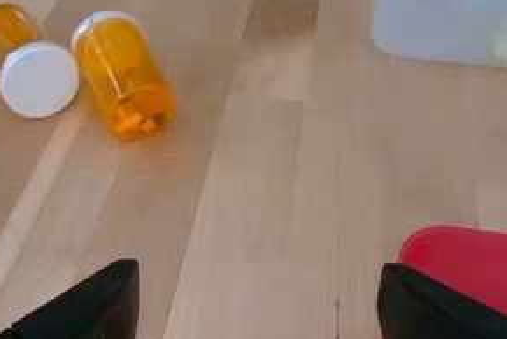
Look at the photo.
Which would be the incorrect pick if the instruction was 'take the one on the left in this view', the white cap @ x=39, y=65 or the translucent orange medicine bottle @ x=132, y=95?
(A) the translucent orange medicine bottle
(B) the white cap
A
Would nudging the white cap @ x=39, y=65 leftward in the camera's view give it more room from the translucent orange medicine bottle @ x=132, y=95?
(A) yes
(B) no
A
